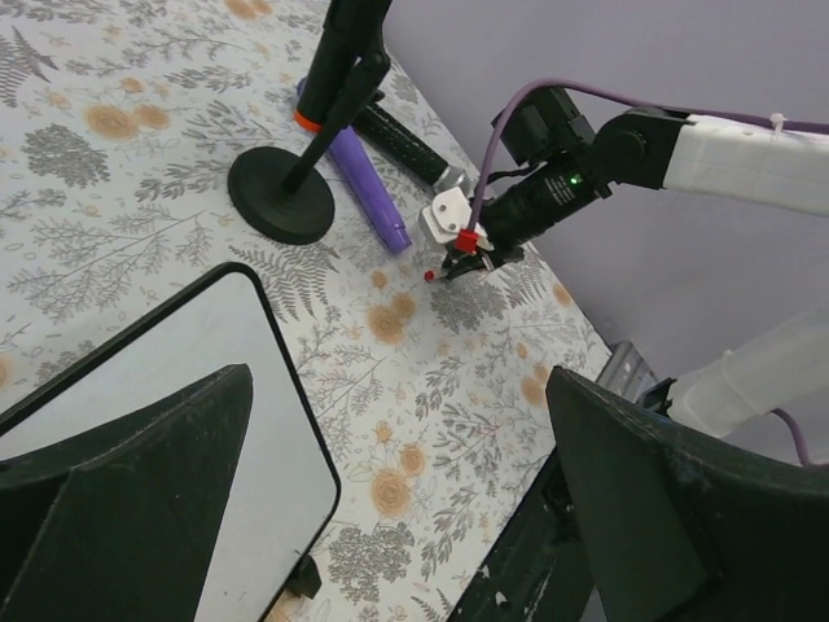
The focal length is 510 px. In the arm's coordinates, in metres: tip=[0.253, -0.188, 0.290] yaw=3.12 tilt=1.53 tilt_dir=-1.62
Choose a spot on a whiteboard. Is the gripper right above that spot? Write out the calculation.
Whiteboard: at (214, 327)
Going straight down, the gripper lands at: (160, 546)
Error right in the picture ≈ -0.031 m (measured in the arm's xy plane; from this camera angle, the point appears right of the landing spot)
Error up in the picture ≈ 0.078 m
Picture right, in the arm's axes = (cos(yaw), sin(yaw)) = (cos(3.12), sin(3.12)) = (-1.000, 0.022)
Picture up, in the arm's axes = (-sin(yaw), cos(yaw)) = (-0.022, -1.000)
Move = error right × picture right + error up × picture up = -0.031 × (-1.000, 0.022) + 0.078 × (-0.022, -1.000) = (0.029, -0.079) m
Goal = tip + move = (0.253, -0.188) + (0.029, -0.079) = (0.282, -0.267) m
Distance to move = √(0.029² + (-0.079)²) = 0.084 m
Lined up (within 0.02 m)? 0.084 ≥ 0.02, so no
